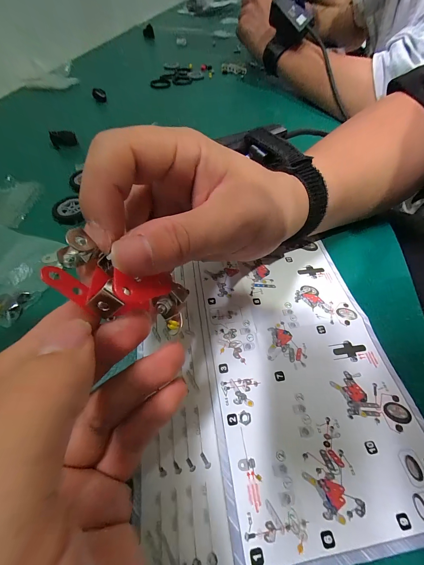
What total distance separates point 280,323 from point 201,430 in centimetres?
8.8

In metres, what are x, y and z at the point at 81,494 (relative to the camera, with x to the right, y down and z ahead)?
(-0.049, 0.080, 0.090)

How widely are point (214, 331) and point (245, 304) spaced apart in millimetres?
33

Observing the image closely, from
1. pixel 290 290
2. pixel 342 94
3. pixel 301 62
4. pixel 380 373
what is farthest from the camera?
pixel 301 62

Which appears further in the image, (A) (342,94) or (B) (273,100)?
(B) (273,100)

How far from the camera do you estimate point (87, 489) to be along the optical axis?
0.304ft

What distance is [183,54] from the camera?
594mm

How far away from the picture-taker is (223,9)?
749mm

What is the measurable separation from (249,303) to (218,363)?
0.171ft

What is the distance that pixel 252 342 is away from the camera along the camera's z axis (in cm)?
16.9

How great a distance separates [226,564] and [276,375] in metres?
0.090

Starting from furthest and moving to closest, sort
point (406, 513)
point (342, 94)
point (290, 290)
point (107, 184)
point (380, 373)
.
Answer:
point (342, 94) → point (290, 290) → point (380, 373) → point (406, 513) → point (107, 184)

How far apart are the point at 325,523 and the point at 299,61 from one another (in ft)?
1.894

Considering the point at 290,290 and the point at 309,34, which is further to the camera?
the point at 309,34

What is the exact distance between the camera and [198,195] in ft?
0.416

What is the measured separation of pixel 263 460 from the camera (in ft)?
0.434

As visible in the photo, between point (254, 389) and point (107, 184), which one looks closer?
point (107, 184)

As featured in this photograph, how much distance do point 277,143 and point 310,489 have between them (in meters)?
0.213

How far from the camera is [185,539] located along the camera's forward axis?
4.45 inches

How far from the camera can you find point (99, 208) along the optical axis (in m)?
0.092

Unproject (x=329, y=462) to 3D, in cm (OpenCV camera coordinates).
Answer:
(6.5, 10.0, 13.3)

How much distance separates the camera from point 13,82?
0.454 m

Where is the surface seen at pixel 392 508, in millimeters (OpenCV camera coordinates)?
(91, 115, 122)
